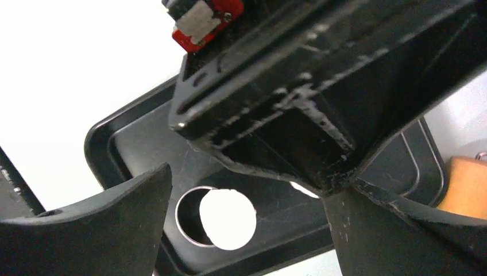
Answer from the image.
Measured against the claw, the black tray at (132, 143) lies left.
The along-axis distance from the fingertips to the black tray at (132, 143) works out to four inches.
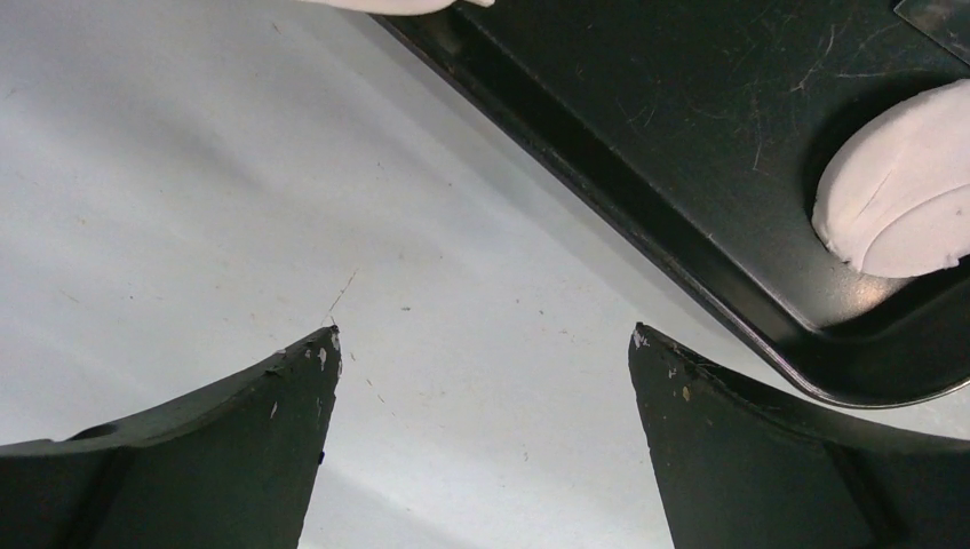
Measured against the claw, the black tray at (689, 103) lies right.
